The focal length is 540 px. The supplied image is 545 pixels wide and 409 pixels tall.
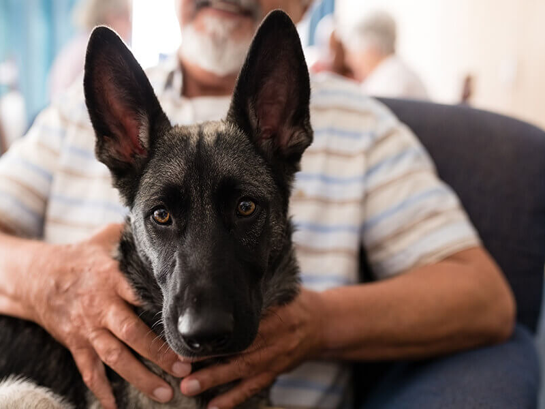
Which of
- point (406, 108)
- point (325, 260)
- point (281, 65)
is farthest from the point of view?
point (406, 108)

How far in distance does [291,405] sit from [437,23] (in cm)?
678

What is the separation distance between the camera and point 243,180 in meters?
1.10

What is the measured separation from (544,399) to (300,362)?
7.65ft

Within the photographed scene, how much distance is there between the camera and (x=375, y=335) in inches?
54.7

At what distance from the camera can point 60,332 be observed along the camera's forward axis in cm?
125

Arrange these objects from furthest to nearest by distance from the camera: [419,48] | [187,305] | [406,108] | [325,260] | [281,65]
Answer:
1. [419,48]
2. [406,108]
3. [325,260]
4. [281,65]
5. [187,305]

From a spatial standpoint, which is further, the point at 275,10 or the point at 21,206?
the point at 21,206

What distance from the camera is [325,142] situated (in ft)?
5.49

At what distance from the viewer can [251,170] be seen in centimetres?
114

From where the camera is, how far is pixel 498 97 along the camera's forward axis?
657 centimetres

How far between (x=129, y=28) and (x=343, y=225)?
357cm

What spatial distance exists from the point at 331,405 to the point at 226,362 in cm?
49

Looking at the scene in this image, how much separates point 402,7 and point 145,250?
7423 mm

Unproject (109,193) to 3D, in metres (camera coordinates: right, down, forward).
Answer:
(-0.49, -0.03, 1.62)

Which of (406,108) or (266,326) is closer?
(266,326)

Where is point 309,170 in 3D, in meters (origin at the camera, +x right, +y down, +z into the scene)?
(0.11, -0.10, 1.65)

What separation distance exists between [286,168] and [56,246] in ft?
2.01

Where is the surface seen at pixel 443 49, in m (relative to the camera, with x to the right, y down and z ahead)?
(2.28, -2.06, 7.19)

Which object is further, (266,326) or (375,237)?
(375,237)

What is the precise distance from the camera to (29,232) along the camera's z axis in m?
1.67

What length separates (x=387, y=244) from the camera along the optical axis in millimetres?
1597

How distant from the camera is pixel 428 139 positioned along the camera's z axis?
6.11ft
